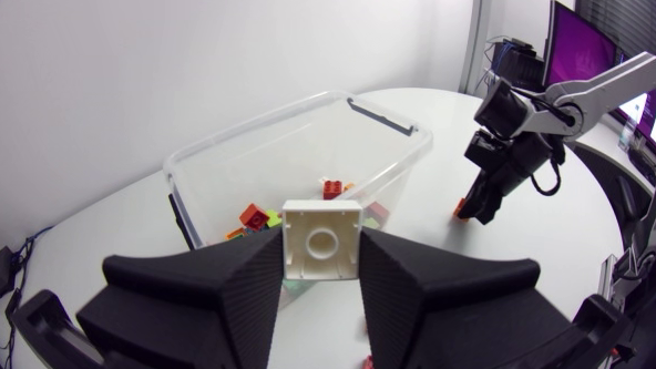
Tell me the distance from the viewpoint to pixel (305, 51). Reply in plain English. It's about 60.1 cm away.
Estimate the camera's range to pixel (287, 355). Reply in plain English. The depth is 25.3 cm.
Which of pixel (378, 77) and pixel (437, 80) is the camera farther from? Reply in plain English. Pixel (437, 80) is further away.
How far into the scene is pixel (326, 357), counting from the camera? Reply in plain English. That's 25.2 cm.
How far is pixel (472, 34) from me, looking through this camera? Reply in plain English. Looks like 70.3 cm.
